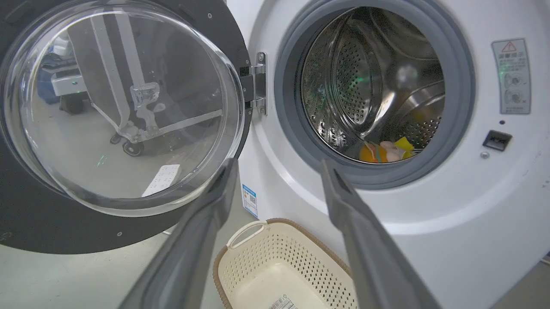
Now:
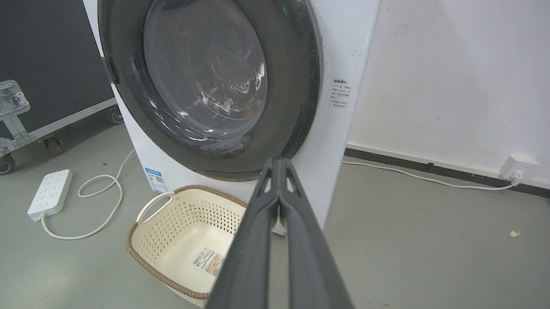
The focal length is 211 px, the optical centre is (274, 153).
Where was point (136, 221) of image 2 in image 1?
[227, 245]
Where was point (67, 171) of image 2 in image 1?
[178, 166]
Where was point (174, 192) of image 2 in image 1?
[267, 222]
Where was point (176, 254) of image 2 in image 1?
[253, 289]
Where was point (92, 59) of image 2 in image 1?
hidden
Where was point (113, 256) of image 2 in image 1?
hidden
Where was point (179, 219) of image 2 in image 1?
[264, 251]
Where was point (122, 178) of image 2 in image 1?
hidden
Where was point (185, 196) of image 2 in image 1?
[276, 229]
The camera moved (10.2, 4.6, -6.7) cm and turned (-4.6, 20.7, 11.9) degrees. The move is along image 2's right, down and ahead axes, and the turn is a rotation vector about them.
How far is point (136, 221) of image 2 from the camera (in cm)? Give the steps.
Same point in image 1: (227, 245)
Lens distortion: small
With the camera's turn undone = (227, 245) rotated by (4.6, -20.7, -11.9) degrees = (162, 254)
Shift in y = 254 − 221 = 33 px
Pixels from centre = 254 − 153 = 101 px
Depth = (focal length × move down − pixels from centre × move ahead) ÷ shift = (211 × 4.6 − 101 × (-6.7)) ÷ 33 = (970.6 − (-676.7)) ÷ 33 = 1647.3 ÷ 33 = 49.9 cm
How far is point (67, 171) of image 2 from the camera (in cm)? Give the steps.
Same point in image 1: (178, 166)
Lens distortion: too large to triangulate
Depth ≈ 84.9 cm
